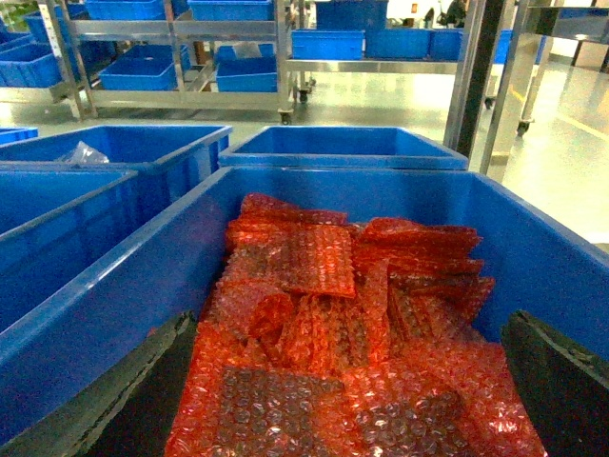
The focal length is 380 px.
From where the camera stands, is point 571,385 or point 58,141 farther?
point 58,141

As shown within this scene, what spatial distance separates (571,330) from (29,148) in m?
0.905

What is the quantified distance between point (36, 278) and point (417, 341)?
34.7 cm

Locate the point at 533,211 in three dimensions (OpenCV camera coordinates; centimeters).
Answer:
(21.6, -2.4, 36.9)

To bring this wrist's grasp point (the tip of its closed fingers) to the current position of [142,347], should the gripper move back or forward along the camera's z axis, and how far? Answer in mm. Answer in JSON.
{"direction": "back", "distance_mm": 19}

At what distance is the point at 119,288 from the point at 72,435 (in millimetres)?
204

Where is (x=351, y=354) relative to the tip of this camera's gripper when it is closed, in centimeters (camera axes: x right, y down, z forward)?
(2.3, 7.0, 20.0)

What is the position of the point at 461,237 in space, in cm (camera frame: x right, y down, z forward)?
(17.2, 0.1, 43.9)

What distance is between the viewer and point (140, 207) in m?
0.520

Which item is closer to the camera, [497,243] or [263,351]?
[263,351]

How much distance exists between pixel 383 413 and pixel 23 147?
2.697ft

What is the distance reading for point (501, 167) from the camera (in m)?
0.786

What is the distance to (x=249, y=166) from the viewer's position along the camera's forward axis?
527 mm

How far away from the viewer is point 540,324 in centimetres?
9.4

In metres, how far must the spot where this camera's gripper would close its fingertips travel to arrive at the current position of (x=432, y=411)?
0.159

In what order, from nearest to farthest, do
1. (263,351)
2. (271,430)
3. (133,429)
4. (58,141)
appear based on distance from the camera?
(133,429) < (271,430) < (263,351) < (58,141)

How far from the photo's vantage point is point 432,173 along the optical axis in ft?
1.700

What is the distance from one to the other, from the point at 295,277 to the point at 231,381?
152 millimetres

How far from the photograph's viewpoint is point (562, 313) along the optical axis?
0.298m

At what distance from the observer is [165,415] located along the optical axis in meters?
0.084

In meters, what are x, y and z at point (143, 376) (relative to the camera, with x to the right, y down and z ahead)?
(-0.032, 0.027, 0.073)

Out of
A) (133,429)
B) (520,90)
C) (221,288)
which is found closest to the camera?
(133,429)

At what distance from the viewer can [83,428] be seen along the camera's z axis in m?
0.062

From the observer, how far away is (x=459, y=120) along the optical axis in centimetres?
78.0

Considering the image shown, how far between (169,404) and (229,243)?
1.268 feet

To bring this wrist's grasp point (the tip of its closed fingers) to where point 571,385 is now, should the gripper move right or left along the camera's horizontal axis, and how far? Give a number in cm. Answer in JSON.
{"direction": "right", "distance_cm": 4.4}
